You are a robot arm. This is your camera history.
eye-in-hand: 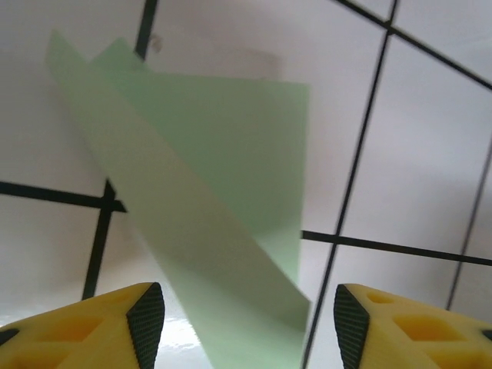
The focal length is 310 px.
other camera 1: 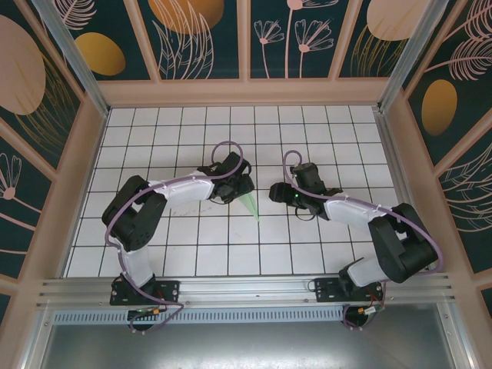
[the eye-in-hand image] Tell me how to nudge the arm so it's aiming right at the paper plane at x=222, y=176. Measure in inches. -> Approximately 0.4 inches left and 1.0 inches up.
